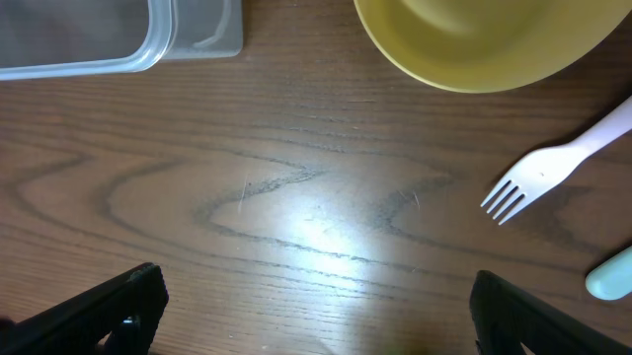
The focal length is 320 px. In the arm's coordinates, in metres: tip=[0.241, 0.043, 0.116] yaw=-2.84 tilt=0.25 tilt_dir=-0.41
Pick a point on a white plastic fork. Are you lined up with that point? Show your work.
White plastic fork: at (547, 166)
Going straight down, the gripper lands at: (350, 178)
Error right in the picture: about 0.115 m
Error up in the picture: about 0.017 m
Picture right, in the arm's axes = (cos(yaw), sin(yaw)) = (cos(-2.84), sin(-2.84)) = (-0.955, -0.297)
Picture up, in the arm's axes = (-sin(yaw), cos(yaw)) = (0.297, -0.955)
Move = error right * picture right + error up * picture up = 0.115 * (-0.955, -0.297) + 0.017 * (0.297, -0.955) = (-0.105, -0.050) m
New position = tip + move = (0.241, 0.043) + (-0.105, -0.050) = (0.136, -0.007) m
Length of the move = sqrt((-0.105)^2 + (-0.050)^2) = 0.116 m
Lined up (within 0.02 m)? 0.116 >= 0.02, so no
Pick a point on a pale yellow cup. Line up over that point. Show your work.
Pale yellow cup: at (475, 45)
Going straight down, the gripper lands at: (350, 178)
Error right in the picture: about 0.068 m
Error up in the picture: about 0.083 m
Picture right, in the arm's axes = (cos(yaw), sin(yaw)) = (cos(-2.84), sin(-2.84)) = (-0.955, -0.297)
Picture up, in the arm's axes = (-sin(yaw), cos(yaw)) = (0.297, -0.955)
Move = error right * picture right + error up * picture up = 0.068 * (-0.955, -0.297) + 0.083 * (0.297, -0.955) = (-0.040, -0.099) m
New position = tip + move = (0.241, 0.043) + (-0.040, -0.099) = (0.201, -0.056) m
Length of the move = sqrt((-0.040)^2 + (-0.099)^2) = 0.107 m
Already lined up (within 0.02 m)? 0.107 >= 0.02, so no
